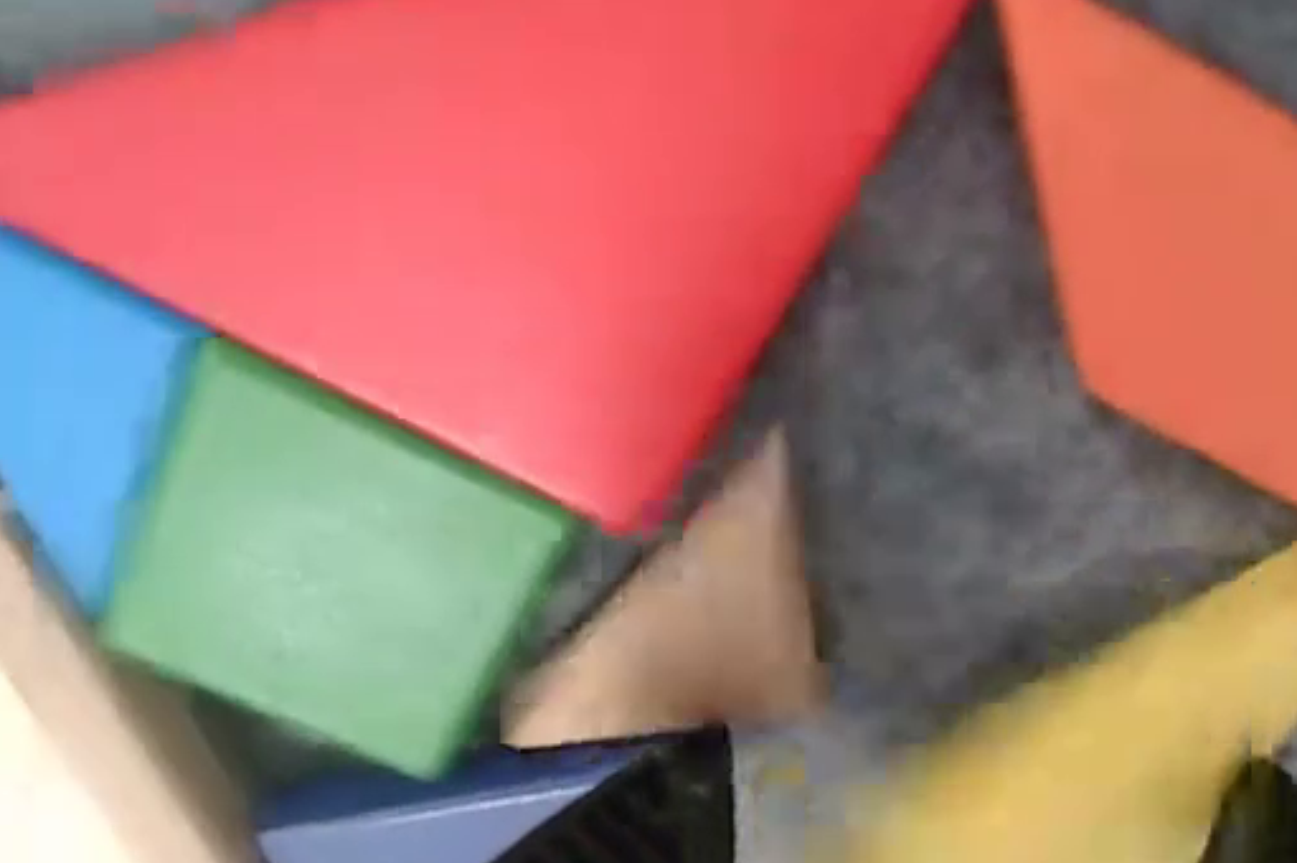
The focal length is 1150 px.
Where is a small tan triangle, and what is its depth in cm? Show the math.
Position in the image: (706, 620)
Edges: (632, 575), (777, 720)
Size in pixels = sqrt((777 - 632)^2 + (720 - 575)^2) = 205 px
Real size: about 2.3 cm
Depth = focal length * real size / size in pixels = 1150 * 2.3 / 205 = 12.9 cm
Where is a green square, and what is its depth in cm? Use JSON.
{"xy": [336, 557], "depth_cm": 11.0}
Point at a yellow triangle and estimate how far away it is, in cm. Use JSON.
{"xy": [1034, 849], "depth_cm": 11.9}
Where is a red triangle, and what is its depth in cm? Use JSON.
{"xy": [529, 201], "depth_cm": 9.8}
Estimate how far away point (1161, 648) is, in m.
0.114
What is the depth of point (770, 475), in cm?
11.1
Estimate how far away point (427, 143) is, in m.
0.096
